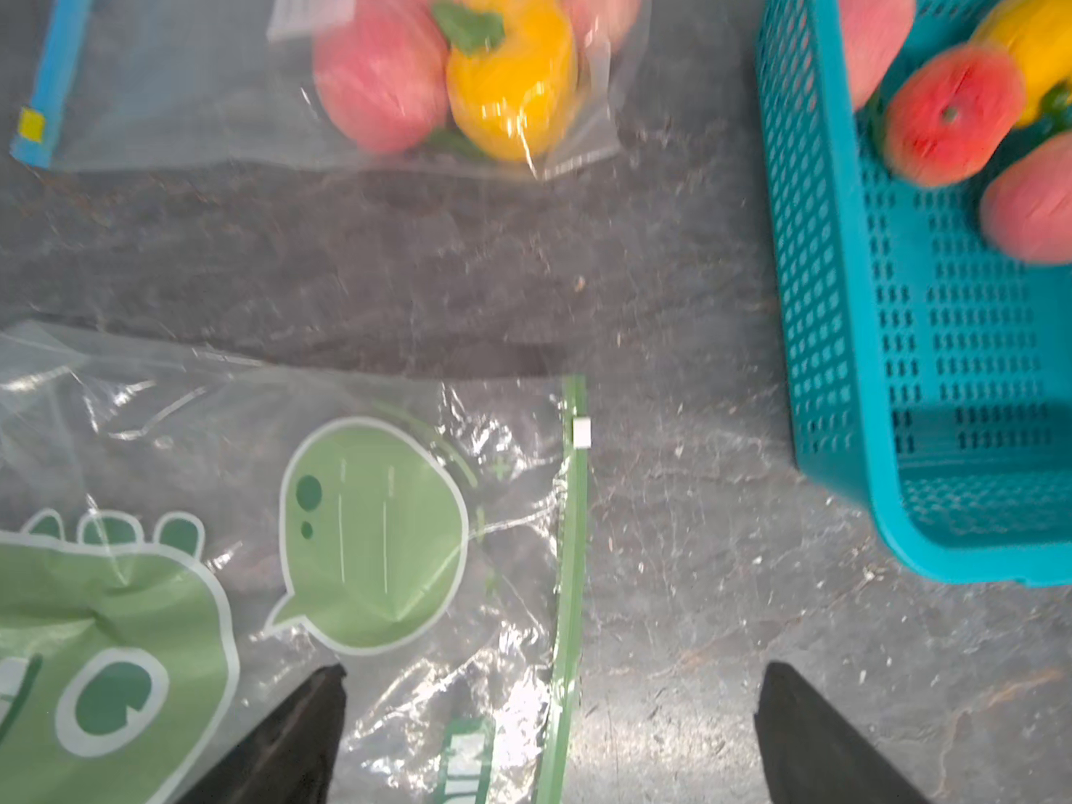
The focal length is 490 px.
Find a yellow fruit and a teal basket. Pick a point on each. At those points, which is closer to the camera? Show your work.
Yellow fruit: at (511, 85), depth ≈ 23.7 cm
Teal basket: at (1015, 403), depth ≈ 31.8 cm
Comparison: 23.7 < 31.8
Closer to the camera: yellow fruit
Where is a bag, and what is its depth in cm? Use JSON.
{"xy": [148, 527], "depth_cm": 25.4}
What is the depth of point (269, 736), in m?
0.075
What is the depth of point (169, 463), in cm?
25.8
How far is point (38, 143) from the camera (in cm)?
26.6
